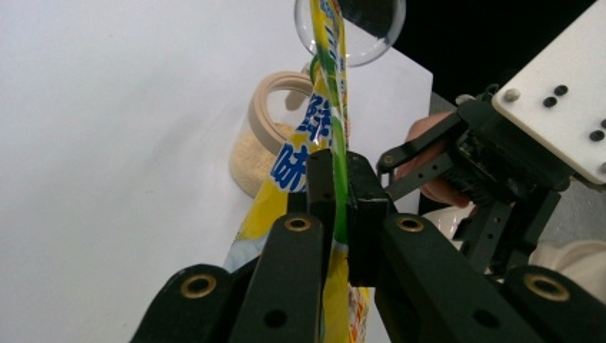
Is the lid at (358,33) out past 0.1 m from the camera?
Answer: yes
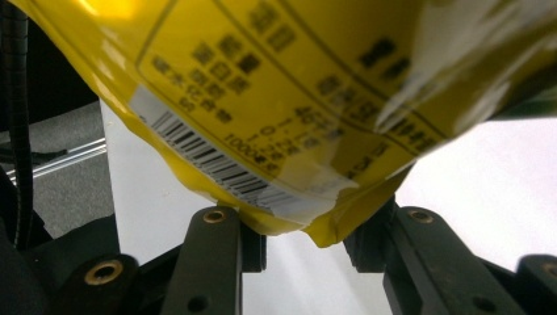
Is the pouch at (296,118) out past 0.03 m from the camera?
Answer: yes
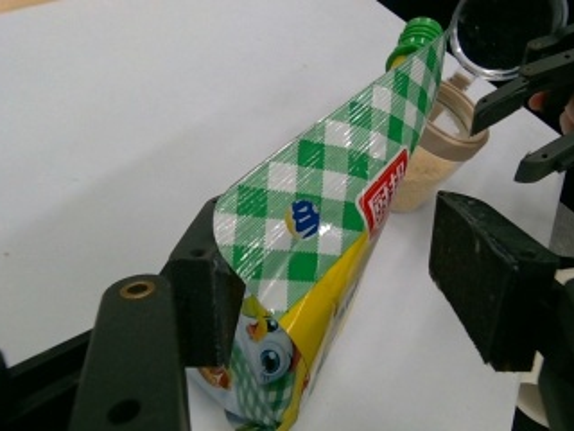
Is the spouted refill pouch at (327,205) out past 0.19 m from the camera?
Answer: no
